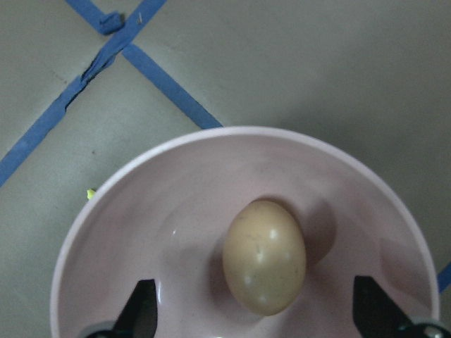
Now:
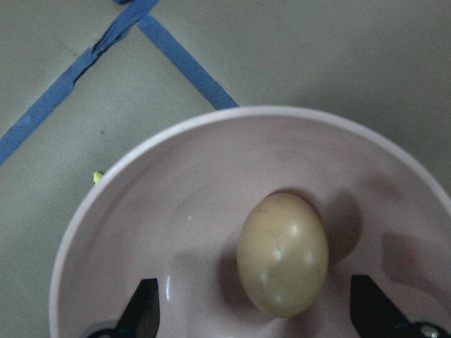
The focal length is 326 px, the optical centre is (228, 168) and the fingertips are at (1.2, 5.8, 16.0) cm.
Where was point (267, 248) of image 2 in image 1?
[248, 252]
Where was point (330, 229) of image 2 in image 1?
[308, 232]
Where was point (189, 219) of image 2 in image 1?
[177, 228]
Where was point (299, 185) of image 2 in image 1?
[277, 193]
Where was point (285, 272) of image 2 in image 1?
[265, 273]
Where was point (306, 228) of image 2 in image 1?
[284, 232]
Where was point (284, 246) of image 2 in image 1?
[264, 249]
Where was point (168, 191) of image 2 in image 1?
[157, 204]
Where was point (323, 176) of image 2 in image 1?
[298, 184]
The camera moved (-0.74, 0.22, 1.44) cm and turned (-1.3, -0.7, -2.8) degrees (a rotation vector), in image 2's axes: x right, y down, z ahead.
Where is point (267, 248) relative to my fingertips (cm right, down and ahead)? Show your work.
Same point in image 1: (248, 252)
Lens distortion: small
Without the rotation = (248, 252) rotated by (1.3, 0.7, 2.8) degrees = (248, 245)
Disparity in x = 248 - 267 = -19 px
Pixels from centre = 248 - 228 = 20 px
Depth = (focal length * move right - pixels from centre * move ahead) / disparity = (326 * (-0.74) - 20 * 1.44) / (-19) = (-241.24 - 28.8) / (-19) = -270.04 / (-19) = 14.2 cm
Right of the camera = (x - centre x) * depth / focal length = (267 - 228) * 14.2 / 326 = 1.7 cm
Down from the camera = (y - centre y) * depth / focal length = (248 - 168) * 14.2 / 326 = 3.5 cm
Offset = (right, down, depth) - fingertips = (1.7, 3.5, 14.2) - (1.2, 5.8, 16.0) = (0.5, -2.3, -1.8) cm
If I closed now, would that point be between the fingertips? no
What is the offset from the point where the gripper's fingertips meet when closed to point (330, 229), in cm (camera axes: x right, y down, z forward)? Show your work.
Same point in image 1: (308, 232)
Lens distortion: small
Without the rotation = (308, 232) rotated by (1.3, 0.7, 2.8) degrees = (309, 228)
Disparity in x = 309 - 330 = -21 px
Pixels from centre = 309 - 228 = 81 px
Depth = (focal length * move right - pixels from centre * move ahead) / disparity = (326 * (-0.74) - 81 * 1.44) / (-21) = (-241.24 - 116.64) / (-21) = -357.88 / (-21) = 17.0 cm
Right of the camera = (x - centre x) * depth / focal length = (330 - 228) * 17.0 / 326 = 5.3 cm
Down from the camera = (y - centre y) * depth / focal length = (229 - 168) * 17.0 / 326 = 3.2 cm
Offset = (right, down, depth) - fingertips = (5.3, 3.2, 17.0) - (1.2, 5.8, 16.0) = (4.1, -2.6, 1.0) cm
If I closed now, would that point be between the fingertips? no
